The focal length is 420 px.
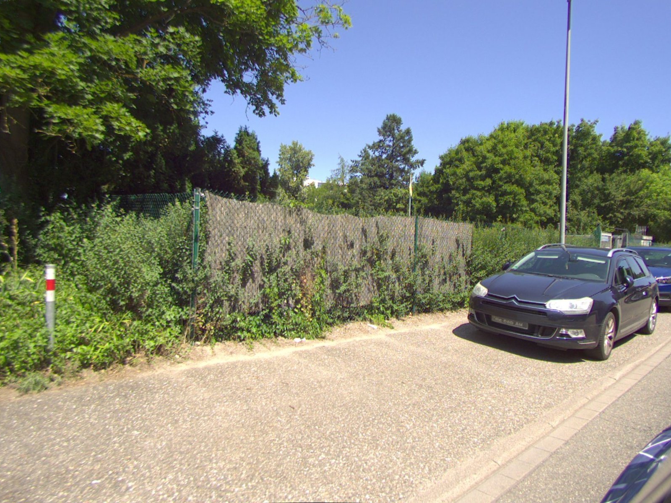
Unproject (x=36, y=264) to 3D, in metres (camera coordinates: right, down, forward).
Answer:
(-4.20, 0.18, 5.66)

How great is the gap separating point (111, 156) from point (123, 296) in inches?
181

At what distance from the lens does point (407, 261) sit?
24.4 ft

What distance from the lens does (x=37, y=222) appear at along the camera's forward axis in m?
7.33

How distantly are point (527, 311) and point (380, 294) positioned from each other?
228 cm

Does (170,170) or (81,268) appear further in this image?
(170,170)

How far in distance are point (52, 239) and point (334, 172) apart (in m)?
69.1

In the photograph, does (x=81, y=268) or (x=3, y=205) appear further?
(x=3, y=205)

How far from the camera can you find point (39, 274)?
17.4 feet

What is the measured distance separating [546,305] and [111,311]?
531 centimetres

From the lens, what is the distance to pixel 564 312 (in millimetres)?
5427

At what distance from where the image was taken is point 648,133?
144 ft

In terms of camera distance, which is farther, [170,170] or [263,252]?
[170,170]

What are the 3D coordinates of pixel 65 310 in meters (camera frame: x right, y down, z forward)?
(-2.70, 0.57, 4.05)

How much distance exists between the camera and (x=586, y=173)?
40827mm

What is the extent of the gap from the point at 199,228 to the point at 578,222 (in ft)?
123

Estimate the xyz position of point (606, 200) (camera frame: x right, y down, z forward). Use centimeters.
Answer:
(2386, -436, 3775)

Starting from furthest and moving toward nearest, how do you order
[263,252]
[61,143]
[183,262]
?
[61,143] → [263,252] → [183,262]

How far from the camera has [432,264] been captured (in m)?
8.02

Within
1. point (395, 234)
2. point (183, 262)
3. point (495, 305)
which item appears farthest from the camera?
point (395, 234)

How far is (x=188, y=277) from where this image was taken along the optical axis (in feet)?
16.0

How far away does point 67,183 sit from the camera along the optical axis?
8.43 metres

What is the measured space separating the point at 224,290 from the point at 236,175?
358cm
